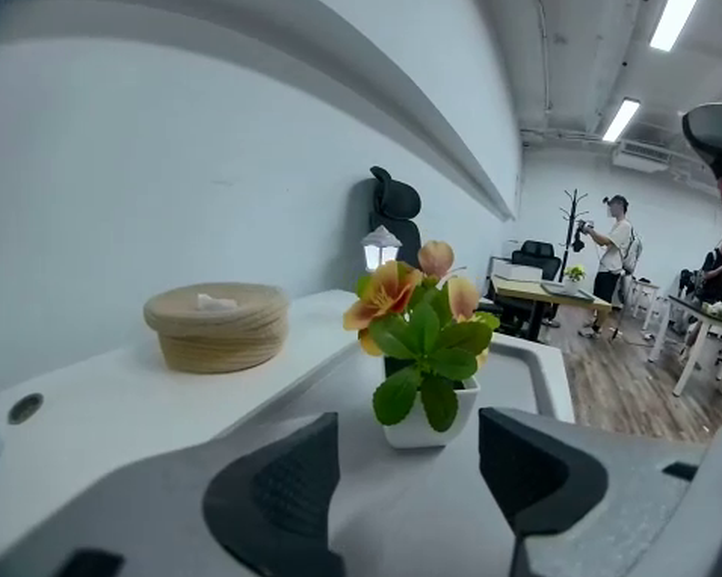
Work out how far the spot at column 497, row 272 is from the spot at column 410, row 455. Report lengths in centimeters.
About 151.6cm.
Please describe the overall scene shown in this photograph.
The photograph shows a bright, white-walled room viewed from just behind a gripper with dark jaws. A small potted plant with orange flowers stands on a surface directly ahead, with a round, lidded woven basket to its left and a small lit lantern behind it. Farther back are tables, black office chairs and a person standing on a wood-look floor.
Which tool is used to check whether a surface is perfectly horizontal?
A spirit level
What's the depth to the spot at column 410, row 455 (centimeters)?
About 15.4cm.
Depth estimate for the spot at column 497, row 272, please. Report lengths in centimeters.
About 136.4cm.
Not the pixel distance, the real one: how far is the spot at column 351, row 388 from the pot at column 413, row 435 (centimeters)?
About 10.8cm.
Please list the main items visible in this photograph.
Potted flowers, woven basket, lantern, chairs, tables, coat rack, people, gripper jaws
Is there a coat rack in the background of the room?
Yes, there is.
